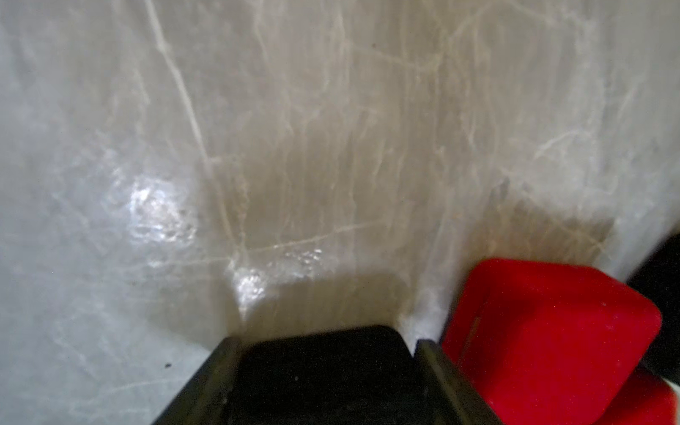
If you measured straight from the surface at (479, 362) to the surface at (377, 329) with a ruler, what would you get (centimeters)?

3.4

Estimate how far from the lens the surface at (117, 276) is. Answer in centimeters.

8.1

I want to know how far the surface at (479, 362) is from the camera. Answer in centimeters.

9.9

From the camera, how far is the surface at (612, 130) (centimeters)?

9.7

Depth check: which is nearer the camera, the surface at (291, 372) or the surface at (401, 332)?

surface at (291, 372)

What's the depth of the surface at (377, 329) in this frame (centimeters)?

10.6

If I'm looking through this camera, how far away is the surface at (464, 302) (centimeters)?

10.6

